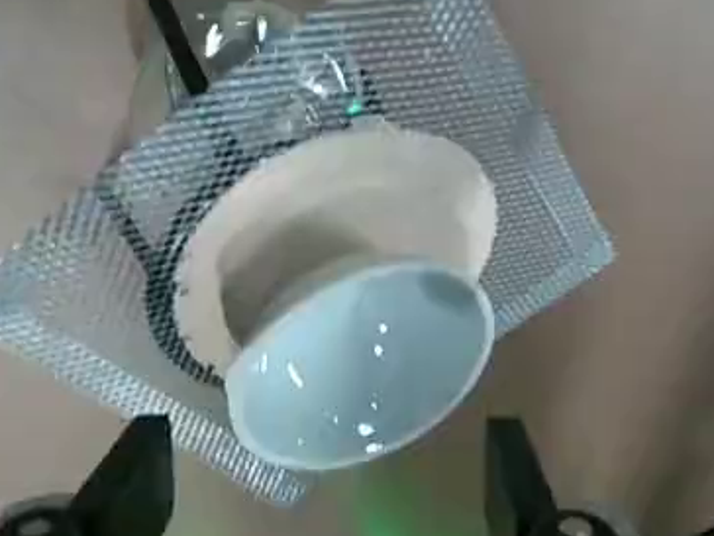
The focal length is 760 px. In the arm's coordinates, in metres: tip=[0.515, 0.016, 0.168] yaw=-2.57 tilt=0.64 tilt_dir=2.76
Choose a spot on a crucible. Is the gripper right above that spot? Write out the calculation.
Crucible: pixel (354, 354)
Going straight down, the gripper lands at: (300, 374)
Gap right in the image ≈ 0.014 m
Gap up in the image ≈ 0.001 m
Image right, in the arm's axes = (cos(yaw), sin(yaw)) = (cos(-2.57), sin(-2.57)) = (-0.841, -0.541)
Image up, in the arm's axes = (-sin(yaw), cos(yaw)) = (0.541, -0.841)
Move = gap right × image right + gap up × image up = 0.014 × (-0.841, -0.541) + 0.001 × (0.541, -0.841) = (-0.011, -0.008) m
New position = tip + move = (0.515, 0.016) + (-0.011, -0.008) = (0.504, 0.008) m
Distance to move = √((-0.011)² + (-0.008)²) = 0.014 m
Lined up (within 0.02 m)? 0.014 < 0.02, so yes
